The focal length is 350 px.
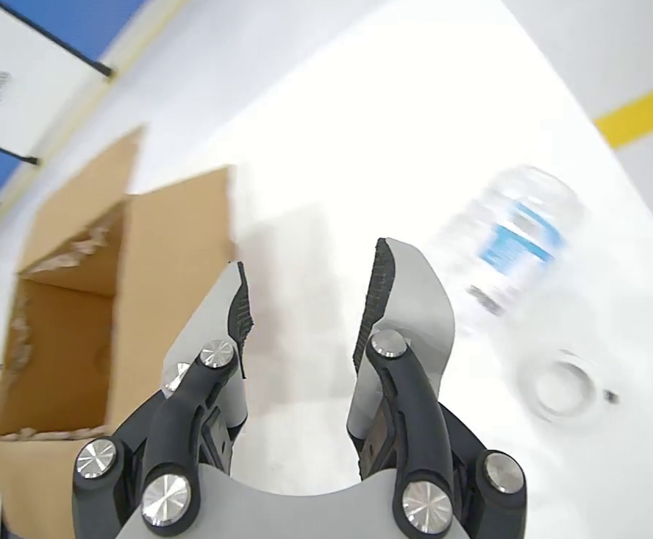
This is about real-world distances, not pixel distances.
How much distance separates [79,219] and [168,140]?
1741mm

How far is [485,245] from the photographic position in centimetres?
26.5

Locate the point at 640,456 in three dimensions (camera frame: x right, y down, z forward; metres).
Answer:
(0.211, 0.126, 0.230)

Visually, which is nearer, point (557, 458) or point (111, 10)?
point (557, 458)

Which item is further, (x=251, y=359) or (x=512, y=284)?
(x=251, y=359)

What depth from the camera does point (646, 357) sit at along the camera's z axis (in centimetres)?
24.1

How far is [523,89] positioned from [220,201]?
31.0 cm

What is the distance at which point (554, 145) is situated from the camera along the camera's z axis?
306 millimetres

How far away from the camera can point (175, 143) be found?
1.86 m

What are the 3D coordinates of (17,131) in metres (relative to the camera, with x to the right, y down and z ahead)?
(-2.776, -1.232, 2.869)

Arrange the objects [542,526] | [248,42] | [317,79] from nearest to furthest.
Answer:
[542,526]
[317,79]
[248,42]

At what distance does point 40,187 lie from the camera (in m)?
2.92

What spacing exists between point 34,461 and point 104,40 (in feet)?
10.69

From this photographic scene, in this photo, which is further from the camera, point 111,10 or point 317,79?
point 111,10

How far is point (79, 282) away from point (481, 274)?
55.8cm

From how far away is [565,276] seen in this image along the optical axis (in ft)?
0.92

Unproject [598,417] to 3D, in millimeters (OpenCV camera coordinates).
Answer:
(192, 105, 247)

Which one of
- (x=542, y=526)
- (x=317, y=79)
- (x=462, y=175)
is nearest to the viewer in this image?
(x=542, y=526)

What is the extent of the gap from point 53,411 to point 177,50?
95.90 inches

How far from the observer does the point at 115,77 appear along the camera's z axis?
2.67 metres

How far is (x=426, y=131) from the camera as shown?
0.38 m

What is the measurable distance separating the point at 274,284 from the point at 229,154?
0.25 metres

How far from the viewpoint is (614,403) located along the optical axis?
24.5 centimetres
